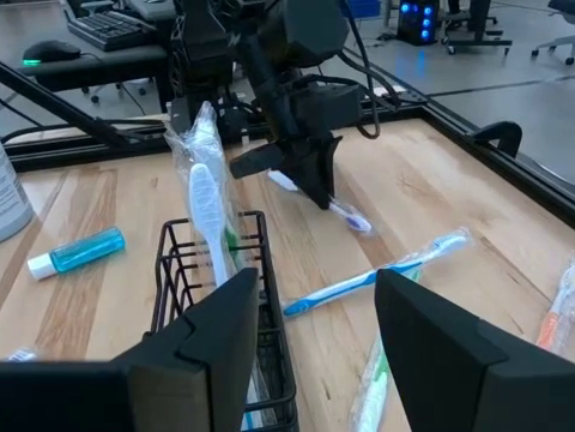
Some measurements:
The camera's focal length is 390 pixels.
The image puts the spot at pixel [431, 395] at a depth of 0.07 metres.
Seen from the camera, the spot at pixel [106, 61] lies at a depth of 0.88 metres.
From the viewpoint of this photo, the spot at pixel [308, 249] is 0.41 metres away.
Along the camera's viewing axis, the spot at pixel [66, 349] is 0.32 metres out.
